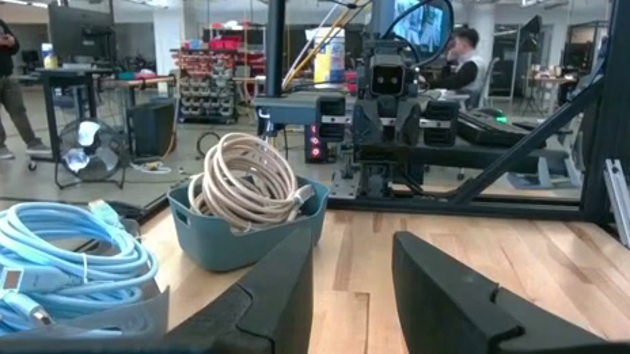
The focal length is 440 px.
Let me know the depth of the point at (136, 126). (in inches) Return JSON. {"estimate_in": 142.1}
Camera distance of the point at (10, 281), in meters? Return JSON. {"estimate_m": 0.293}
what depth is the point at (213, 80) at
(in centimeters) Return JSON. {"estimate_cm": 436.6}
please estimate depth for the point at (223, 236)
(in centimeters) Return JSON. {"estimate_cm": 45.8}
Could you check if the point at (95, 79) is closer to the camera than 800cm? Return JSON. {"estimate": true}
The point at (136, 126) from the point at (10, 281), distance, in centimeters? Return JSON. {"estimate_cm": 358.5}
